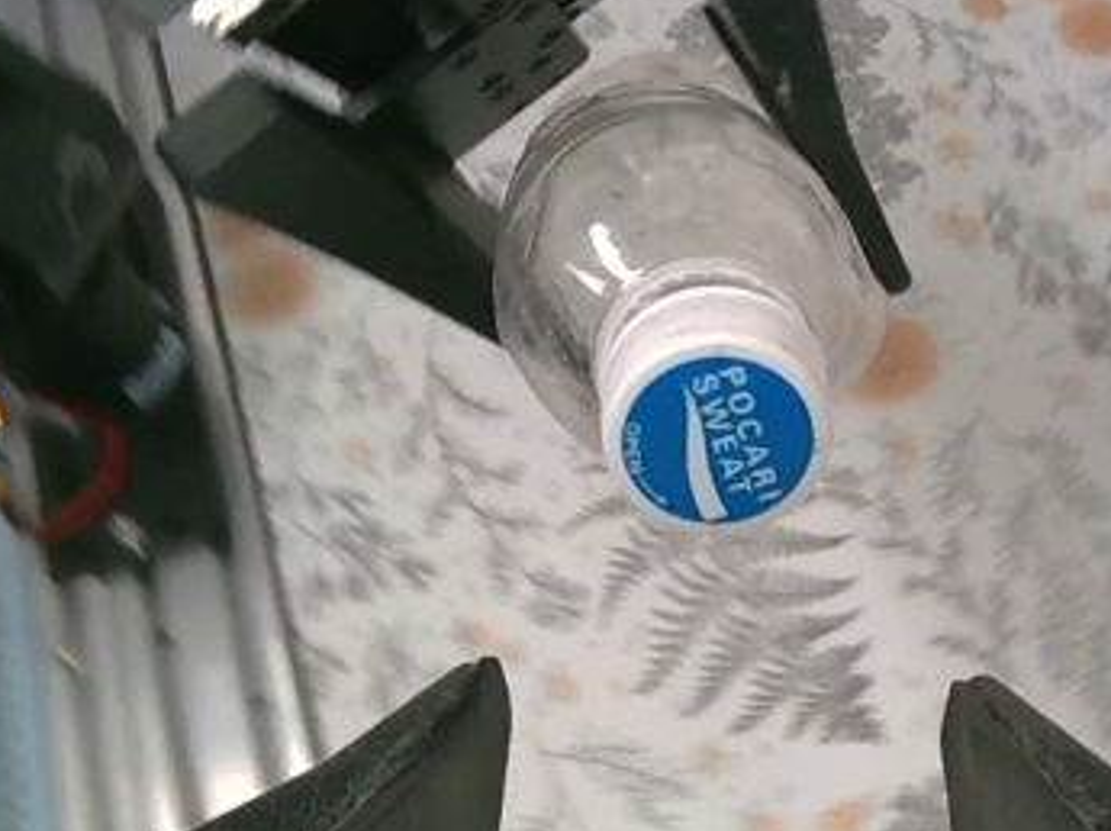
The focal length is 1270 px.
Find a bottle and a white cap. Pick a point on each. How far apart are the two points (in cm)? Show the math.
Bottle: pixel (690, 301), depth: about 17.6 cm
White cap: pixel (713, 388), depth: about 17.1 cm
Difference across the image: about 1.3 cm
Depth difference = 17.6 - 17.1 = 0.5 cm
Total distance = sqrt(difference across the image^2 + depth difference^2) = sqrt(1.3^2 + 0.5^2) = 1.4 cm
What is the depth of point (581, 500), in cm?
49.9
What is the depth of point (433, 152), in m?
0.274
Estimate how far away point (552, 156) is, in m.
0.222
